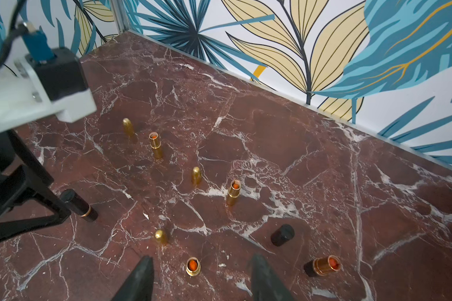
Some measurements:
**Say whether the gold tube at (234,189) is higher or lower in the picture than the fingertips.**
In the picture, the gold tube at (234,189) appears higher than the fingertips.

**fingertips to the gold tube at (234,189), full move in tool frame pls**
The gripper should go 5.0 cm right, 9.8 cm down and 19.0 cm forward.

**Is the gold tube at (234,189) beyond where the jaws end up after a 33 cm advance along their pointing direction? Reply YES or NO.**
NO

